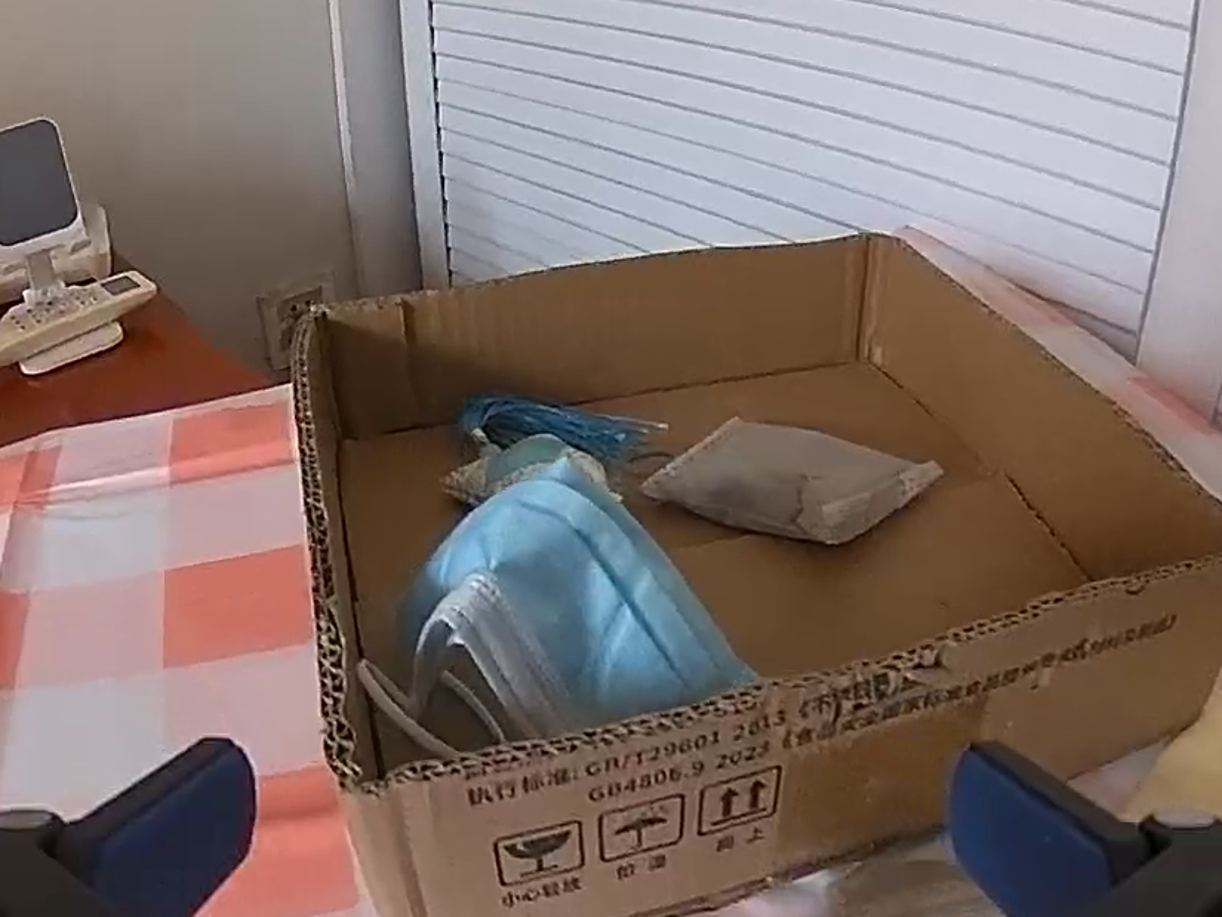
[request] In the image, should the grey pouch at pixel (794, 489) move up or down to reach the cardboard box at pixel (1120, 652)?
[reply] Down
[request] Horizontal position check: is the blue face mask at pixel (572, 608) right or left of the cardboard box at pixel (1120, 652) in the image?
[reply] Left
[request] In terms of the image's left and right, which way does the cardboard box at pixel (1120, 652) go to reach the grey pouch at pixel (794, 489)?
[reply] Left
